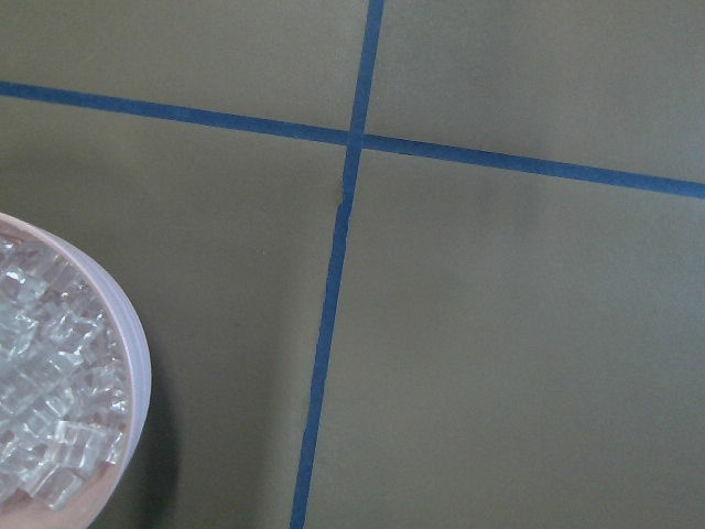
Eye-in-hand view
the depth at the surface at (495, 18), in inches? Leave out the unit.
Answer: 13.8
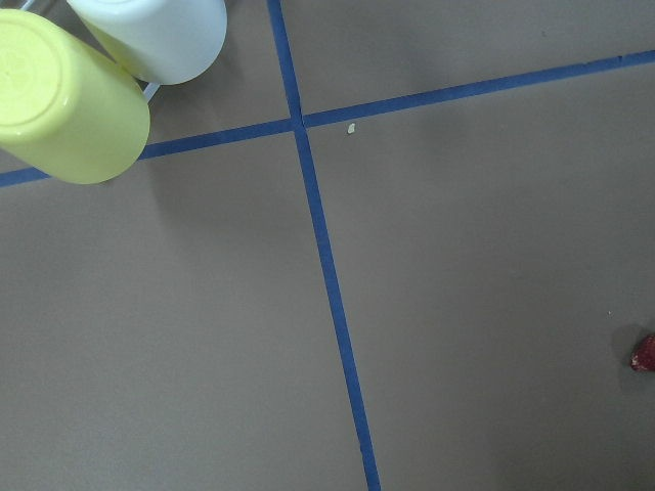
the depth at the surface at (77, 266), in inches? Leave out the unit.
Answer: 13.8
